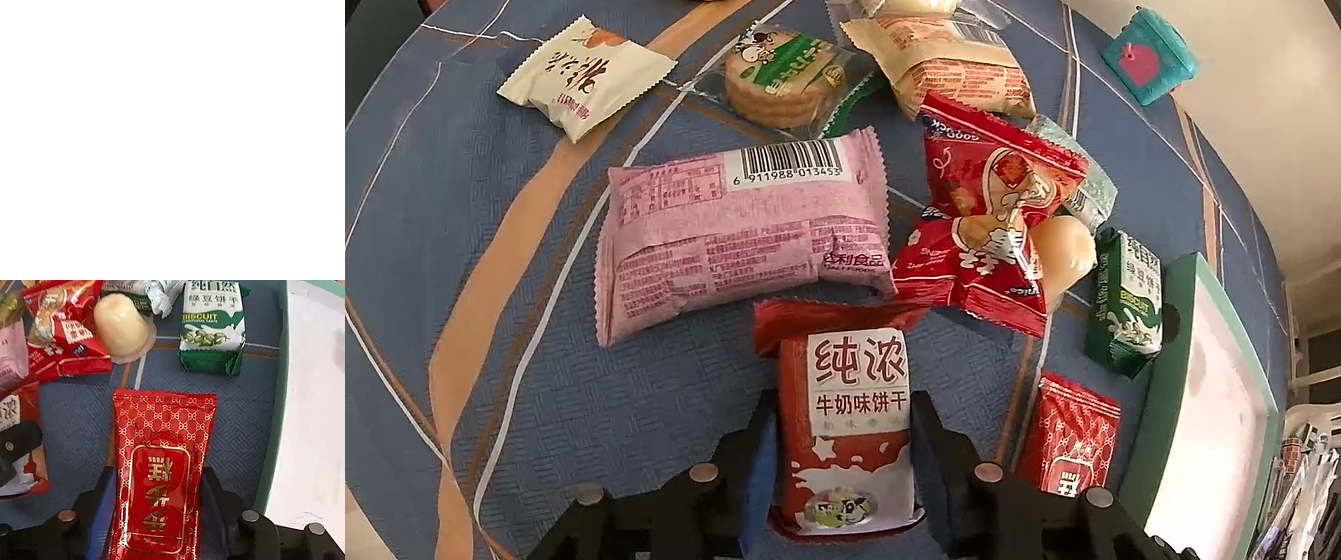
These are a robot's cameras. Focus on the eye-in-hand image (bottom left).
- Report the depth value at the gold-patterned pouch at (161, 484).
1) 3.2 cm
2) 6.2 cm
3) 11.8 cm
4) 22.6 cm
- 3
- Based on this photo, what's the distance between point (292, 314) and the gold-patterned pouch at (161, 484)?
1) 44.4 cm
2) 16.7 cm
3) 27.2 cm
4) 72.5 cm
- 2
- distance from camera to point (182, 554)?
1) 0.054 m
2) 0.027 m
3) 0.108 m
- 3
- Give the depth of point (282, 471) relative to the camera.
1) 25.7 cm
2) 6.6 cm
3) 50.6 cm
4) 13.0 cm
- 4
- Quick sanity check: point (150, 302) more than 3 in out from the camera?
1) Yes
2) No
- 1
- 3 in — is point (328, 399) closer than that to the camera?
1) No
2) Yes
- 1
